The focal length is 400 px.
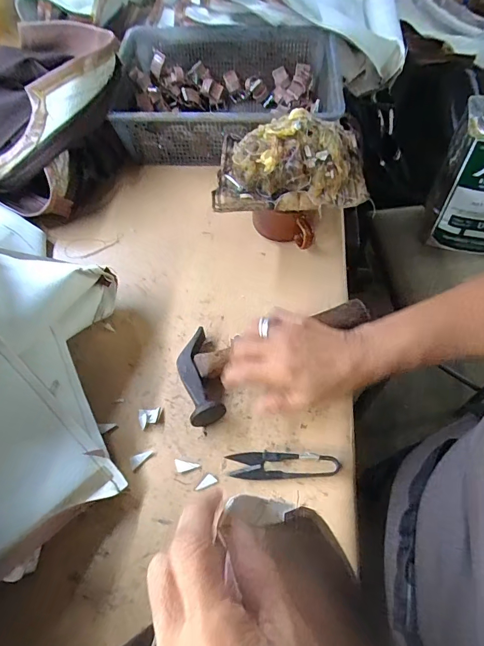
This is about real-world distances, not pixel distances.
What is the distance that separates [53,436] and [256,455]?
0.174 m

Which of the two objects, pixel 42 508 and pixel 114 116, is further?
pixel 114 116

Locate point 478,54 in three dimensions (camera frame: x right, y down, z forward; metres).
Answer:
(0.962, -1.091, 1.634)

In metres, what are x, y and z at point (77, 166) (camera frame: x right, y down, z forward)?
(-0.204, -0.194, 0.499)

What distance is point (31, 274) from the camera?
0.381 metres

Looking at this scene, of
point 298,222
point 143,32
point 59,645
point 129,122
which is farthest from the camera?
point 143,32

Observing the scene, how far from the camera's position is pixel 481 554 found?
0.215m

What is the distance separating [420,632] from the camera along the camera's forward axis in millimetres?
248

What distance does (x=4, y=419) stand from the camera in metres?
0.322

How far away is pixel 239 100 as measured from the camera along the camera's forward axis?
64.2 cm

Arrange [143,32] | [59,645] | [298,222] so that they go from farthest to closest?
1. [143,32]
2. [298,222]
3. [59,645]

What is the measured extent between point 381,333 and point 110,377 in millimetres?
264

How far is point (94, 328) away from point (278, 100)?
0.458 m

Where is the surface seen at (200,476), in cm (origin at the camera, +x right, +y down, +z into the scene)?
(-3.7, 13.6, 35.6)

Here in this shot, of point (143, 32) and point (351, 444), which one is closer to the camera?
point (351, 444)

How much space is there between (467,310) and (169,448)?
28.1cm

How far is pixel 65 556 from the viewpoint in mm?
327

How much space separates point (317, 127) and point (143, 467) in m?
0.369

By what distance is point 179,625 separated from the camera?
151mm

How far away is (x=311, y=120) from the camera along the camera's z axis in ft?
1.328

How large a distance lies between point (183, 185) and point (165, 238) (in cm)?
10.0

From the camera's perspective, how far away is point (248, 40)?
61.4 centimetres

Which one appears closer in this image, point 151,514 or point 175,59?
point 151,514
